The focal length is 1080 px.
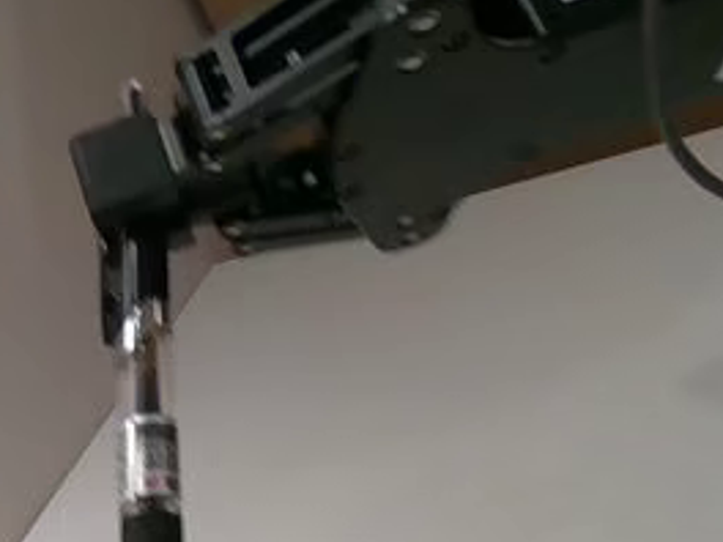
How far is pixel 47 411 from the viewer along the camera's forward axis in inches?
25.68

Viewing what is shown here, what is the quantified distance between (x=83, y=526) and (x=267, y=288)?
258mm

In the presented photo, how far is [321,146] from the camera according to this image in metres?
0.20

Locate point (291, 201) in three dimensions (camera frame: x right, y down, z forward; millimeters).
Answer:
(-14, -13, 208)

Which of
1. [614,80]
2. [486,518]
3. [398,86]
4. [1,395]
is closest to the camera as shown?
[398,86]

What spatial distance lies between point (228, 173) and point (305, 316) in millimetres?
544

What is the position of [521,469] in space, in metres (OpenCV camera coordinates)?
(0.073, 0.093, 0.512)

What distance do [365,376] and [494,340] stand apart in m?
0.08

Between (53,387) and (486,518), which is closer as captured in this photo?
(486,518)

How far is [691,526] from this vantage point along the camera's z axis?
1.460ft

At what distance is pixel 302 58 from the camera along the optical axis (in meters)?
0.18

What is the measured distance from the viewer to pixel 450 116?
20.2 centimetres

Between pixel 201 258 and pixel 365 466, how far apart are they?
1.151 ft

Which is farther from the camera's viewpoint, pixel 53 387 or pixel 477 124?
pixel 53 387

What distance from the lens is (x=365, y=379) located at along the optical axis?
2.080 ft

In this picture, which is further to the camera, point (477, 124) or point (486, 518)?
point (486, 518)

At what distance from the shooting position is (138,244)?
0.21m

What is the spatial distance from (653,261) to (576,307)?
5.6cm

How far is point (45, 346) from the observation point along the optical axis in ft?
2.17

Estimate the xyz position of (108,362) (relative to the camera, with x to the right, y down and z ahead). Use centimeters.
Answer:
(-17.1, 6.2, 71.4)

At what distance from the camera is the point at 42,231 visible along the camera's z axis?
68.1 centimetres

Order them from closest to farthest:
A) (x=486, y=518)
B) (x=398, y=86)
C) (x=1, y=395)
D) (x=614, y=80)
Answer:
(x=398, y=86)
(x=614, y=80)
(x=486, y=518)
(x=1, y=395)

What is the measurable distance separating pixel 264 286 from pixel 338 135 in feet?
2.02
